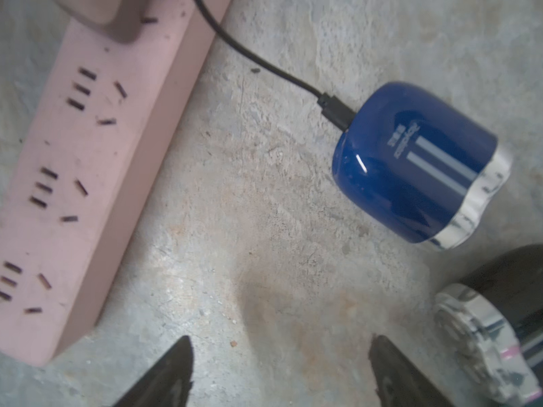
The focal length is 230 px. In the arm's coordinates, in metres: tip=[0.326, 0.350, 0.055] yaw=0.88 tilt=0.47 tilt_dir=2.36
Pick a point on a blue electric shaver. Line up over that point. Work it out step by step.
Blue electric shaver: at (413, 166)
Where the gripper would land: (279, 311)
Offset right in the picture: about 0.055 m
Offset up in the picture: about 0.070 m
Picture right, in the arm's axes = (cos(yaw), sin(yaw)) = (cos(0.88), sin(0.88)) = (0.637, 0.771)
Picture up, in the arm's axes = (-sin(yaw), cos(yaw)) = (-0.771, 0.637)
Move = offset right * picture right + offset up * picture up = 0.055 * (0.637, 0.771) + 0.070 * (-0.771, 0.637) = (-0.019, 0.087) m
Target = tip + move = (0.326, 0.350) + (-0.019, 0.087) = (0.307, 0.437) m
Length of the move = sqrt((-0.019)^2 + 0.087^2) = 0.089 m
Lined up before moving (within 0.02 m)? 0.089 >= 0.02, so no
